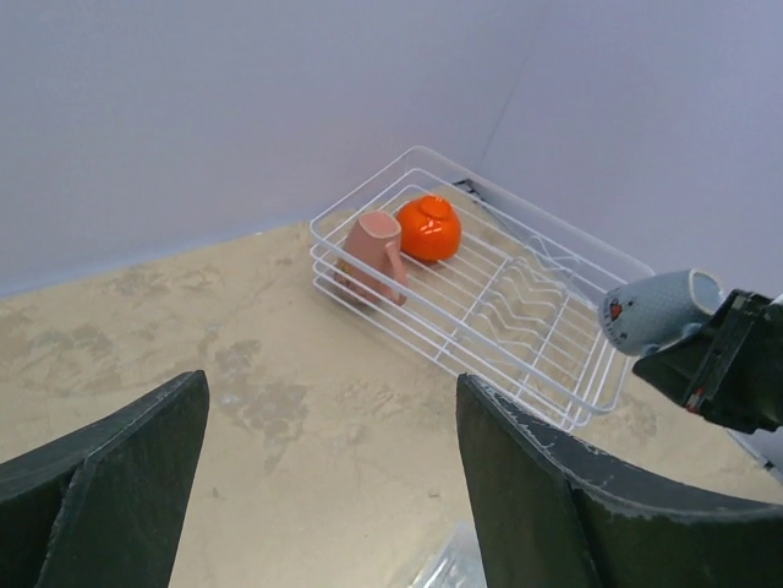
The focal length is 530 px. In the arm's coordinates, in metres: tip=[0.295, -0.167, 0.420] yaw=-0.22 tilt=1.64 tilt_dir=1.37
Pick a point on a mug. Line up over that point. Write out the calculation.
Mug: pixel (661, 309)
Spot straight below the gripper: below the image
Offset right in the image ≈ 0.314 m
Offset up in the image ≈ 0.236 m
Image right, in the arm's axes = (cos(yaw), sin(yaw)) = (cos(-0.22), sin(-0.22)) = (0.976, -0.218)
Image up, in the arm's axes = (-sin(yaw), cos(yaw)) = (0.218, 0.976)
Move = offset right · image right + offset up · image up = 0.314 · (0.976, -0.218) + 0.236 · (0.218, 0.976) = (0.358, 0.162) m
Target = tip + move = (0.295, -0.167) + (0.358, 0.162) = (0.653, -0.005) m
Distance to move = √(0.358² + 0.162²) = 0.393 m
Lined up before moving (within 0.02 m)? 0.393 ≥ 0.02, so no
